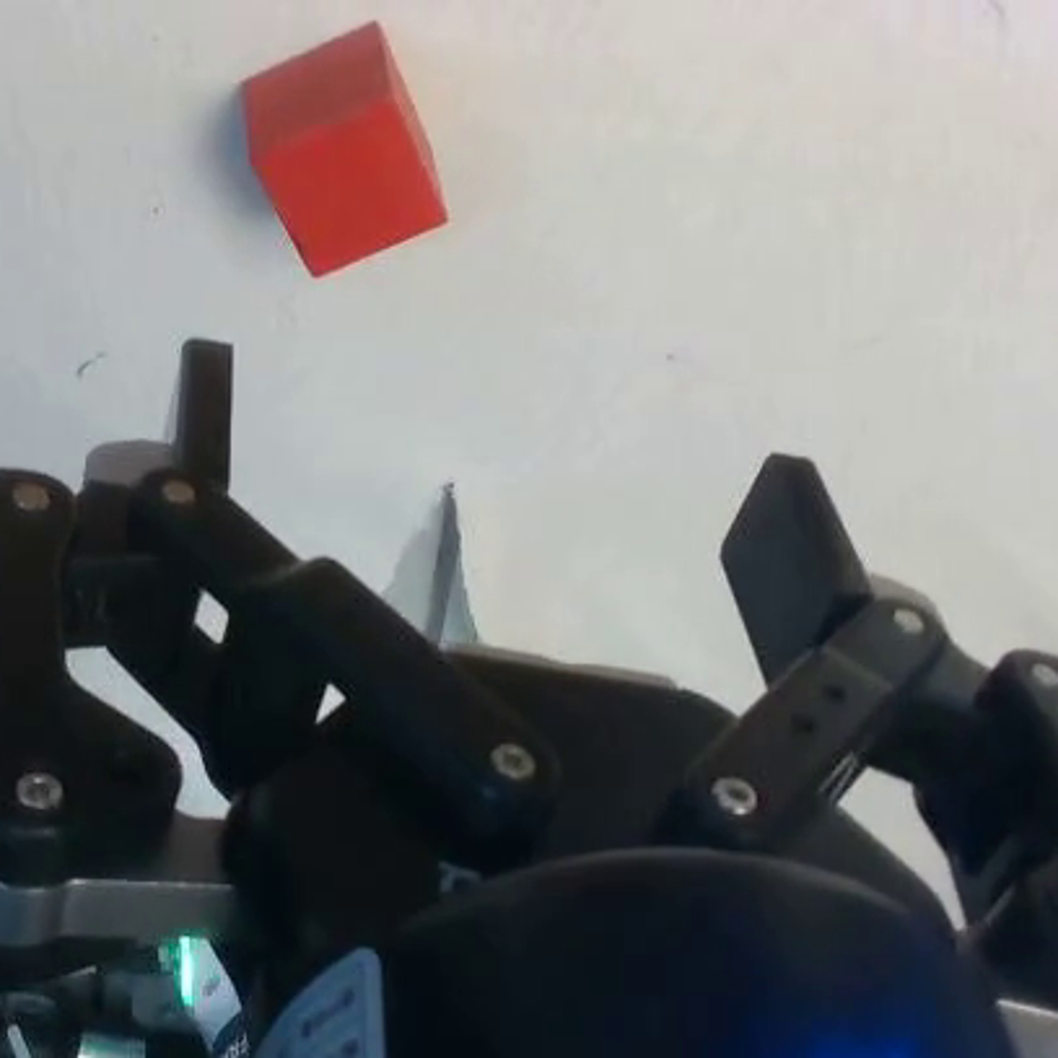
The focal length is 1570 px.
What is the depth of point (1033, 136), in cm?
55.8
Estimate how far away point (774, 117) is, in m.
0.547
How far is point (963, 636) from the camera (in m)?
0.743
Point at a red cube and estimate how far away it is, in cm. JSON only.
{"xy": [335, 141], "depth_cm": 48.8}
